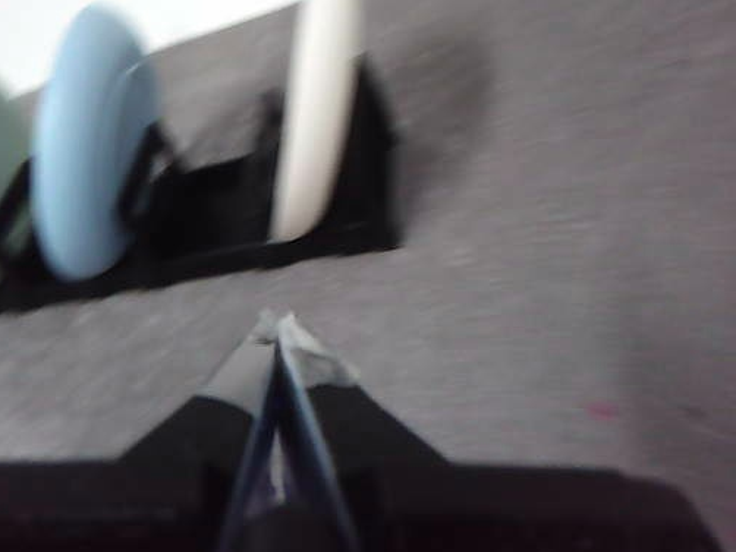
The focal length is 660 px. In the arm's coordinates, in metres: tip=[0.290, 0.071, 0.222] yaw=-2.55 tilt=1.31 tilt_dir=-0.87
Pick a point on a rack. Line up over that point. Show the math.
Rack: pixel (210, 232)
Going straight down, the gripper lands: below the image
Error right in the image ≈ -0.129 m
Error up in the image ≈ 0.300 m
Image right, in the arm's axes = (cos(yaw), sin(yaw)) = (cos(-2.55), sin(-2.55)) = (-0.830, -0.558)
Image up, in the arm's axes = (-sin(yaw), cos(yaw)) = (0.558, -0.830)
Move = error right × image right + error up × image up = -0.129 × (-0.830, -0.558) + 0.300 × (0.558, -0.830) = (0.274, -0.177) m
Goal = tip + move = (0.290, 0.071) + (0.274, -0.177) = (0.564, -0.106) m
Distance to move = √(0.274² + (-0.177)²) = 0.326 m
Lined up before moving (within 0.02 m)? 0.326 ≥ 0.02, so no
